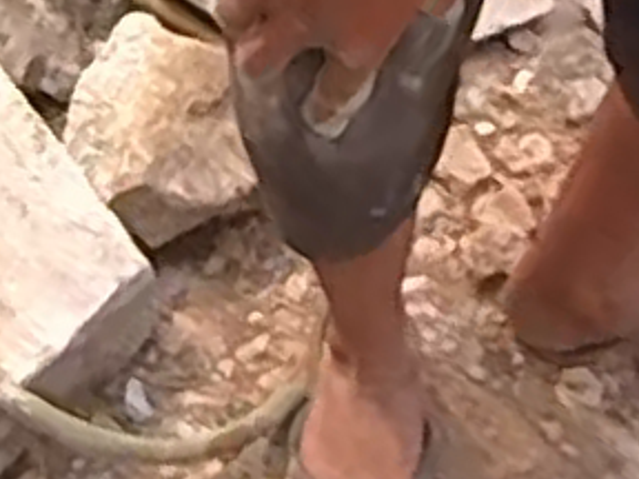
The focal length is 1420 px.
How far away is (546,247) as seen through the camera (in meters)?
0.882

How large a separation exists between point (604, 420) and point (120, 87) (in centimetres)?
40.1

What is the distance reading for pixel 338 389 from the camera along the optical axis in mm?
923

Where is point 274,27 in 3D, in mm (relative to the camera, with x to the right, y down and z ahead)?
(-18, -82, 543)

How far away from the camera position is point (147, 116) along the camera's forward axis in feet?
3.222

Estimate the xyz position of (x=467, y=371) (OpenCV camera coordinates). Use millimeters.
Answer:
(100, 90, 998)

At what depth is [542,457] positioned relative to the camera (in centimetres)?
97.4

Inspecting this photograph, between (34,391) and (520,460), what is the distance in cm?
32.5

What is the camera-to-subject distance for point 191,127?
3.271 feet

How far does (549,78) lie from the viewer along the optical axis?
1097mm

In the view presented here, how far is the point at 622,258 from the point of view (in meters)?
0.858

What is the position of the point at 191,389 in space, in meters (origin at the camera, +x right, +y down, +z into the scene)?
(-0.090, 0.104, 0.995)

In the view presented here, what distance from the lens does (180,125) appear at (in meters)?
0.992

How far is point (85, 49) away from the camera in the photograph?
3.702 feet
